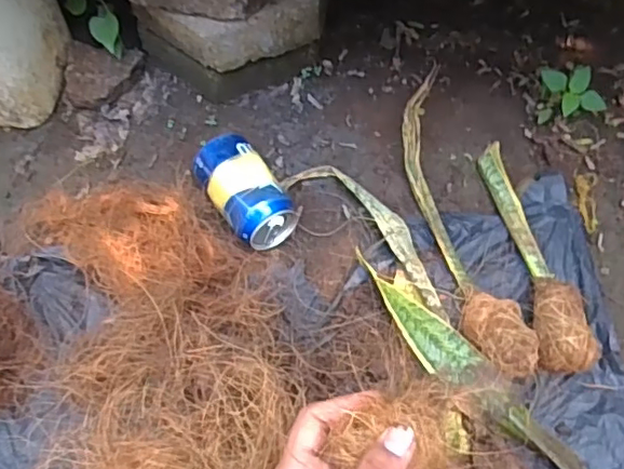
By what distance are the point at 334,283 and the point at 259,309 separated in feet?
0.27

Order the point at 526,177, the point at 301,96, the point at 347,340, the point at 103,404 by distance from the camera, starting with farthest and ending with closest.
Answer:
the point at 301,96 > the point at 526,177 > the point at 347,340 > the point at 103,404

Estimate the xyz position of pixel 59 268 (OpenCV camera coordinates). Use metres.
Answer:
(-0.258, 0.035, 0.626)

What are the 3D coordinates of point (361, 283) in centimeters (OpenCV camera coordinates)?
(4.8, 4.8, 59.5)

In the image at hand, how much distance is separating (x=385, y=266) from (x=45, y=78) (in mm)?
435

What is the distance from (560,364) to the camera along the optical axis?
537 millimetres

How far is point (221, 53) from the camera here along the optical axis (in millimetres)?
622

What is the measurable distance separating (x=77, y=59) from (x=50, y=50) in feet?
0.10

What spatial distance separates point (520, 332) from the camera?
0.54 metres

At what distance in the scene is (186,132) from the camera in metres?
0.70

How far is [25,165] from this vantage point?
0.70 metres

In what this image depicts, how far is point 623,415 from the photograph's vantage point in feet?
1.77

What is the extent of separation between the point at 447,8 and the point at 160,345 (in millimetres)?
516

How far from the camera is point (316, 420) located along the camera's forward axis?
1.210 ft

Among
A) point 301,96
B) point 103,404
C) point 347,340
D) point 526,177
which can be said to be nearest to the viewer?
point 103,404

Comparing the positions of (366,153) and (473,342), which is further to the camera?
(366,153)

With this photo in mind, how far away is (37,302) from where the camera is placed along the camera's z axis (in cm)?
60.9

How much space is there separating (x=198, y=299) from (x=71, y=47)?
1.189ft

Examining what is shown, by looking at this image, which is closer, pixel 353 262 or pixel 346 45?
pixel 353 262

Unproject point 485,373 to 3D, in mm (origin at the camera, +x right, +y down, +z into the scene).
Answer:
(152, 122, 538)

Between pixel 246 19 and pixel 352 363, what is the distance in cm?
34.4

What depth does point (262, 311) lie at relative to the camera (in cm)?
57.7

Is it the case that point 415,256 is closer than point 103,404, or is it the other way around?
point 103,404
